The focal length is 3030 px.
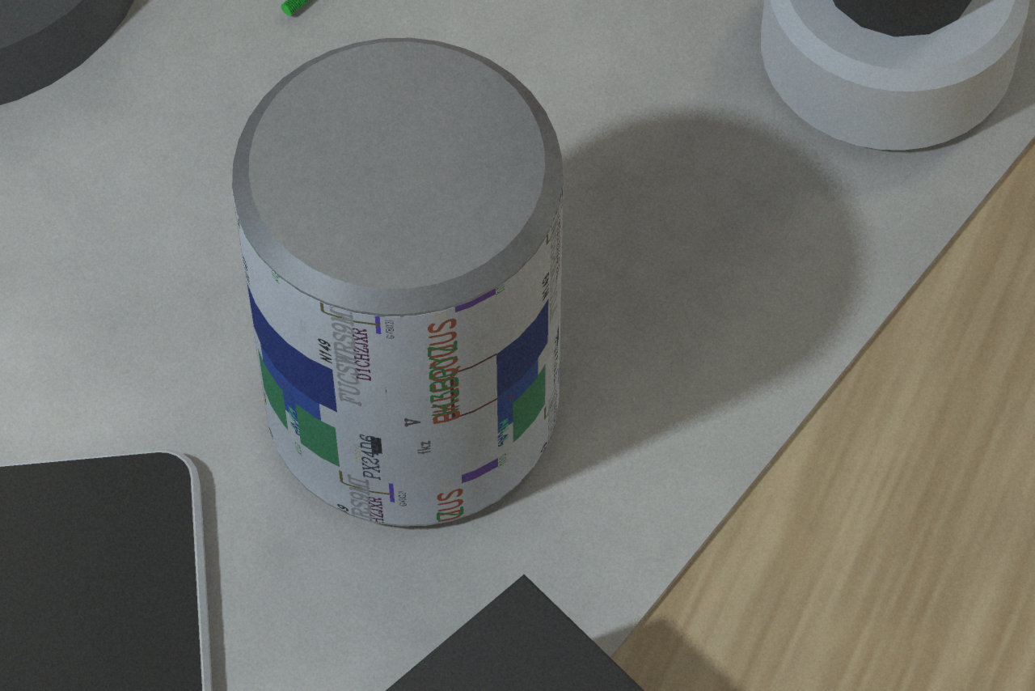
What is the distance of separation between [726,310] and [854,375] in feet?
0.121

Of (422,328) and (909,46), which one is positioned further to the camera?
(909,46)

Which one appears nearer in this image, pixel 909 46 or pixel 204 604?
pixel 204 604

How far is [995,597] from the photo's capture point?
743mm

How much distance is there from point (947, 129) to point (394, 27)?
15.3 centimetres

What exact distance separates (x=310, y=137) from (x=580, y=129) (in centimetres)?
14.8

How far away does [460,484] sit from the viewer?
731mm

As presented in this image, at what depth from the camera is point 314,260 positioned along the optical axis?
660mm

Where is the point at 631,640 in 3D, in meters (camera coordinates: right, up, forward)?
(0.028, -0.072, 0.737)

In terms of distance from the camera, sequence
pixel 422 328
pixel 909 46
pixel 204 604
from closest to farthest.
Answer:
pixel 422 328 < pixel 204 604 < pixel 909 46

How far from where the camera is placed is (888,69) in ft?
2.550

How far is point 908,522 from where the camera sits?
0.753 m

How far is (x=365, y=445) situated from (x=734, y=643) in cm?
10.4

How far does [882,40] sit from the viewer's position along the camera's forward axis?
2.564 feet

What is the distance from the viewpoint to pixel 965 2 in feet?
2.564

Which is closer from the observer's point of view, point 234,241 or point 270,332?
point 270,332

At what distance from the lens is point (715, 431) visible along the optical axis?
0.764 meters

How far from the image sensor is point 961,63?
779 mm

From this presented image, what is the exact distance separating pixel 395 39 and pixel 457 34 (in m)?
0.134

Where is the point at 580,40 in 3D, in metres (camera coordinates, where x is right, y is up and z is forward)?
(0.017, 0.083, 0.825)

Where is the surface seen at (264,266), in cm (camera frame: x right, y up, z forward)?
(-5.6, 1.7, 66.7)

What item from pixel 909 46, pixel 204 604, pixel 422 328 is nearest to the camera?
pixel 422 328

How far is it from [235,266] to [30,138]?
0.228 ft
